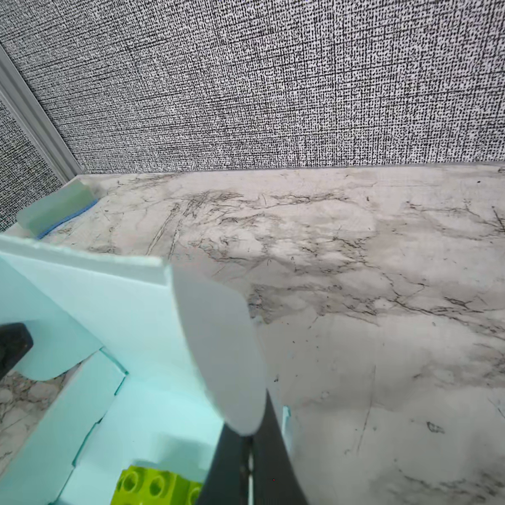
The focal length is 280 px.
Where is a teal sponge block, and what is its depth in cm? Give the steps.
Location: (73, 198)
Opposite edges: (48, 195), (64, 221)
Apparent span = √((64 - 48)² + (221 - 195)²) = 31 px
Real span ≈ 5.2 cm
Distance = focal length · real span / apparent span = 280 · 5.2 / 31 = 47.0 cm
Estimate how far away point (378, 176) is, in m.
0.353
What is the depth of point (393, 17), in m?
0.310
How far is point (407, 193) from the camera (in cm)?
31.7
